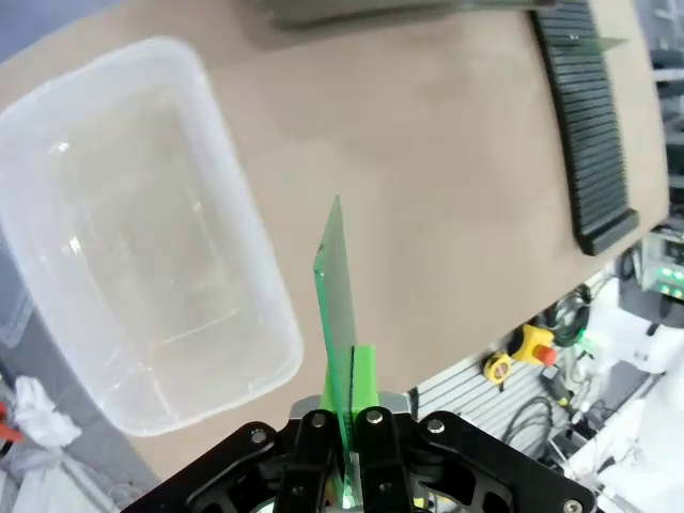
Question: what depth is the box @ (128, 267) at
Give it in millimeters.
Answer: 376

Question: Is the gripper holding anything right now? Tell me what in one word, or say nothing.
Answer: Sheet

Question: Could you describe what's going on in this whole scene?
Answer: A gripper with black jaws and bright green fingertips is holding a thin, greenish see-through sheet above a tan work surface. A clear plastic container sits on the left, and a black ridged rack is at the upper right. Cables, a yellow and red button unit and other equipment can be seen beyond the edge of the table.

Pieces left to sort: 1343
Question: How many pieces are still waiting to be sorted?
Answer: There are 1343 pieces left to sort.

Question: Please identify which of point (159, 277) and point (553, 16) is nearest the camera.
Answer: point (159, 277)

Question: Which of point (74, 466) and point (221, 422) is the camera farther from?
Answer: point (74, 466)

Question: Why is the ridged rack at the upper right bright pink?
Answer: It isn't pink; it's black.

